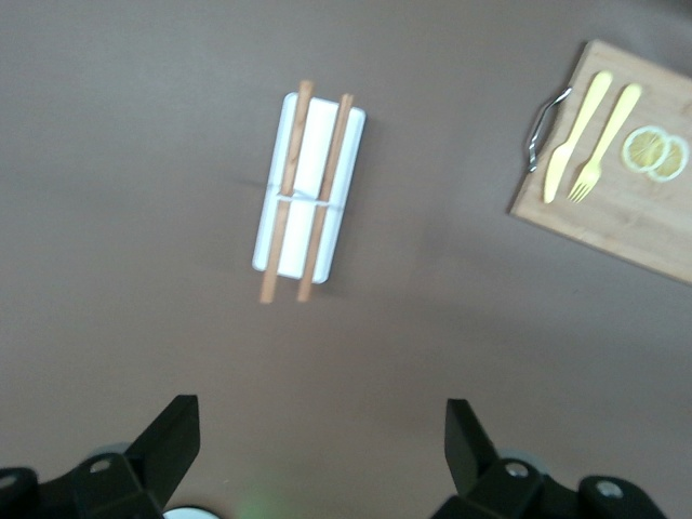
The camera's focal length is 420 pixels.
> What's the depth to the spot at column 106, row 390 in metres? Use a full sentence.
In camera coordinates, the spot at column 106, row 390 has a depth of 0.64 m.
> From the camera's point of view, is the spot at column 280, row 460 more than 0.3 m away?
Yep.
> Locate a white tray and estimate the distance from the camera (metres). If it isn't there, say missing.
column 310, row 162, 0.52 m
